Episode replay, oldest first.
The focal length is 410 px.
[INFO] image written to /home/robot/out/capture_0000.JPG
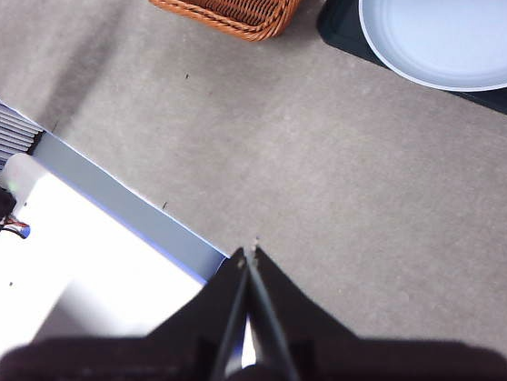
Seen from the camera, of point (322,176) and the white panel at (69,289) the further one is the white panel at (69,289).
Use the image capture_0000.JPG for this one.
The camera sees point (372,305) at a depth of 14.4 inches.
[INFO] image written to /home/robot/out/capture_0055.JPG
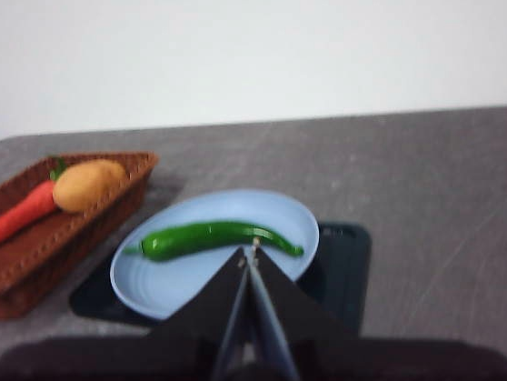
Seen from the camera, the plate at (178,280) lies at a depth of 15.5 inches.
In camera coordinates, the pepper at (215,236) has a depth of 16.4 inches.
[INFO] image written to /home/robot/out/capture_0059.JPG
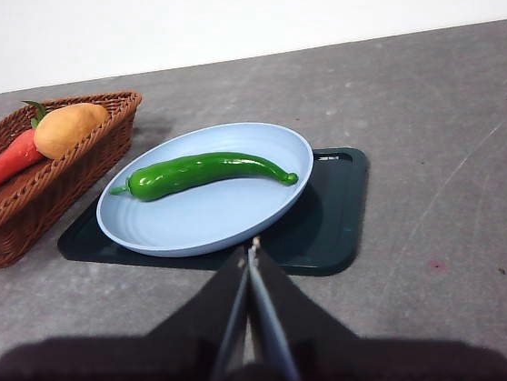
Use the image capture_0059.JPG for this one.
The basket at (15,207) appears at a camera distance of 13.3 inches.
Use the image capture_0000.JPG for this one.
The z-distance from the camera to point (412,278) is 14.1 inches.
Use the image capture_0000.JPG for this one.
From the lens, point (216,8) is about 19.0 inches away.
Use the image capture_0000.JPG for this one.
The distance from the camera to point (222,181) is 17.6 inches.
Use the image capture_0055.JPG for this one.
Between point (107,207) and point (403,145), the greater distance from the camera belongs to point (403,145).
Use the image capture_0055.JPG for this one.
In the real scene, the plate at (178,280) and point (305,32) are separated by 19.1 inches, point to point.
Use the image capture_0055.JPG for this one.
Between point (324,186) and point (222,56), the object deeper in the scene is point (222,56).
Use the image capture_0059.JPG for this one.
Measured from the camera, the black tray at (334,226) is 12.6 inches away.
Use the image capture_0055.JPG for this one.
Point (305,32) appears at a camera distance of 27.1 inches.
